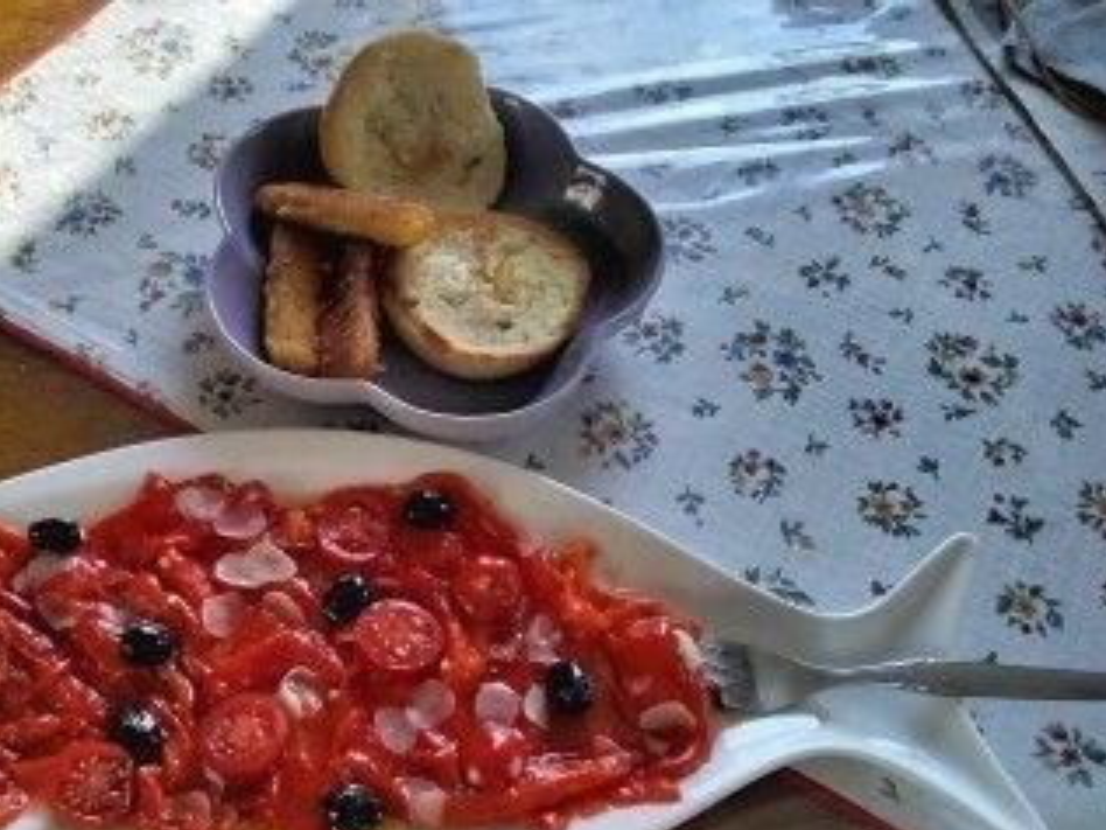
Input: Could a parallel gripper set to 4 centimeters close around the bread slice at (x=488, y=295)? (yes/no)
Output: No.
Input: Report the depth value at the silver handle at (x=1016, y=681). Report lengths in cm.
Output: 90.4 centimeters.
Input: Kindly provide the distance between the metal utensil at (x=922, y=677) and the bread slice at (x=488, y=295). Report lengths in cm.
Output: 25.2 centimeters.
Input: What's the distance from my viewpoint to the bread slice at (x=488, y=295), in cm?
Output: 102.4 centimeters.
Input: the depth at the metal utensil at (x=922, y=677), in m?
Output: 0.902 meters.
